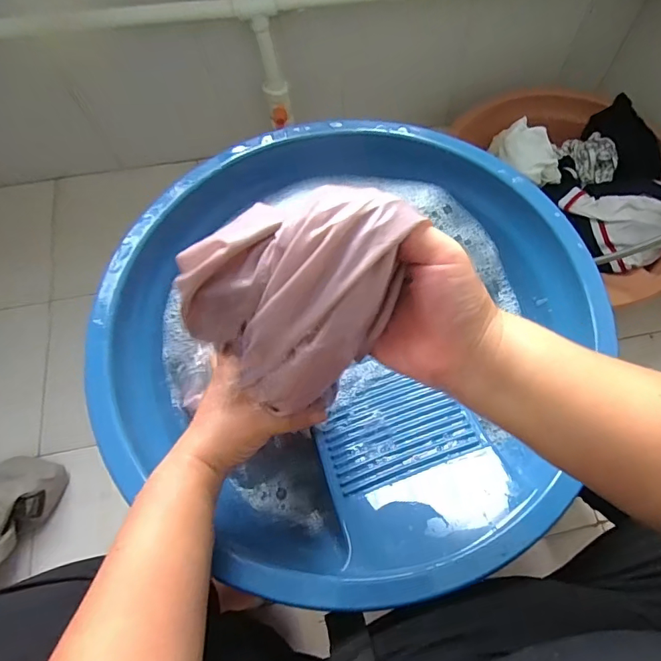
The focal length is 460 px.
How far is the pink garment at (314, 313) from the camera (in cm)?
27.4
